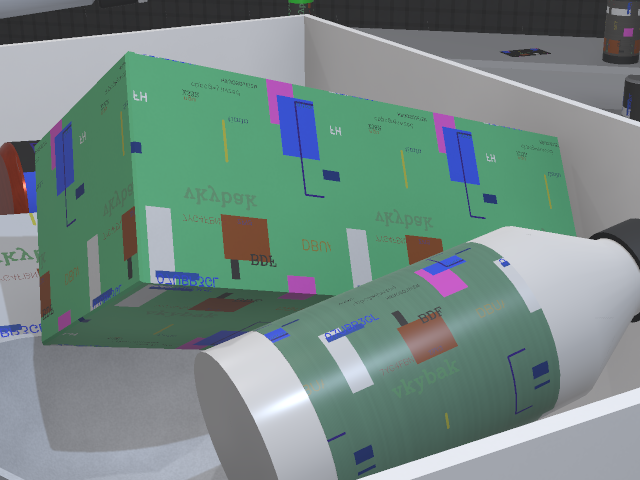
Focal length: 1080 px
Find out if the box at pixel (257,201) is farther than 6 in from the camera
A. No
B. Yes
B. Yes
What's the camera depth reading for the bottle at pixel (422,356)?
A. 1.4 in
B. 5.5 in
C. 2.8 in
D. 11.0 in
D. 11.0 in
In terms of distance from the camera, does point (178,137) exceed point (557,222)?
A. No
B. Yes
A. No
